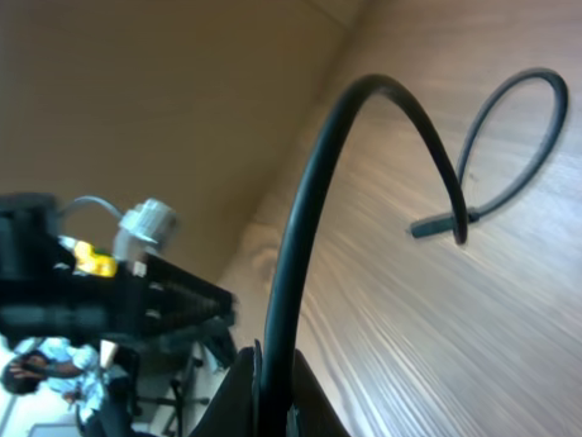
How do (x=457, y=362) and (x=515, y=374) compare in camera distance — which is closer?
(x=515, y=374)

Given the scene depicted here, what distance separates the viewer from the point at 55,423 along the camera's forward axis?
9.097 ft

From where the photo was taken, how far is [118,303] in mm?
313

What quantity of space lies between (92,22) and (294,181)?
484 mm

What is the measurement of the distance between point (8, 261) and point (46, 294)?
0.039 meters

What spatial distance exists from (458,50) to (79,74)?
659mm

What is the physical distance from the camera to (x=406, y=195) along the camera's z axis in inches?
22.98

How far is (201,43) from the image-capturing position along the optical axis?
2.622 ft

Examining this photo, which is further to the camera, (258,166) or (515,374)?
(258,166)

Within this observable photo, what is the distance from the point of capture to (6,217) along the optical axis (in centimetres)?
30.1

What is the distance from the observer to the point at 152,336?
0.302 meters

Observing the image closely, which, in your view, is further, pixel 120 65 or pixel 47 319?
pixel 120 65

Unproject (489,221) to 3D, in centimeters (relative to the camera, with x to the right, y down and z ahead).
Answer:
(22.1, 0.3, 46.7)

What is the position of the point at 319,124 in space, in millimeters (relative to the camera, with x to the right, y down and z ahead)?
(58, -195, 858)

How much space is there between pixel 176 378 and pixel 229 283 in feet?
7.423

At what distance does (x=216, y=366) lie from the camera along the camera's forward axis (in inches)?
100.36

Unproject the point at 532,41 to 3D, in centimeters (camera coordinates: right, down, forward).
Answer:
(28.7, -21.1, 49.7)

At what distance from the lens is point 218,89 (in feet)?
2.764

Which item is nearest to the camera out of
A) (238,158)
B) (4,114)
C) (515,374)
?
(515,374)

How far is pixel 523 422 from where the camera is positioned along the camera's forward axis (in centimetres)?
37.2

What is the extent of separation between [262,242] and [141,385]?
7.215ft

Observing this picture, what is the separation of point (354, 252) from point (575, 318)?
1.017 feet

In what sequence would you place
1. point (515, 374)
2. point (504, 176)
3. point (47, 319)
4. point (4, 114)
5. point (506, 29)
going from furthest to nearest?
point (4, 114)
point (506, 29)
point (504, 176)
point (515, 374)
point (47, 319)
